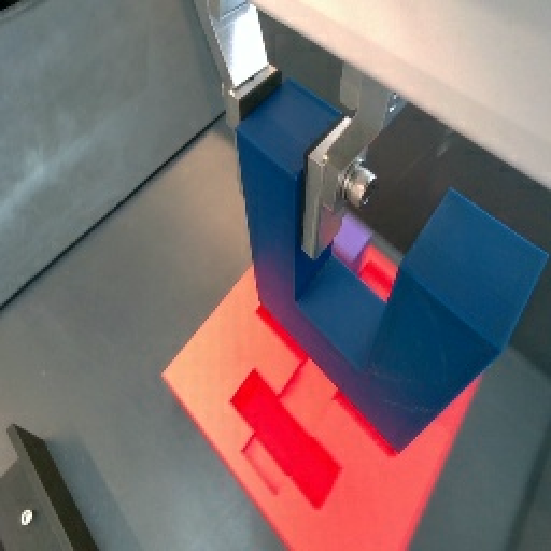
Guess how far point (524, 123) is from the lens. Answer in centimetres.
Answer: Around 5.9 centimetres.
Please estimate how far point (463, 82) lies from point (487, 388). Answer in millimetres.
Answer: Best guess: 391 millimetres.
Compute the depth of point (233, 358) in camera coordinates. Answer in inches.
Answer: 13.0 inches, roughly.
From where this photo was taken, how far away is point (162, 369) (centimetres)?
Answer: I'd estimate 38.2 centimetres.
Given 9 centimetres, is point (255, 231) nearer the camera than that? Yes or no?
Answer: no
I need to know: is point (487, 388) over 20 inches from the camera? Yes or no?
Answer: no
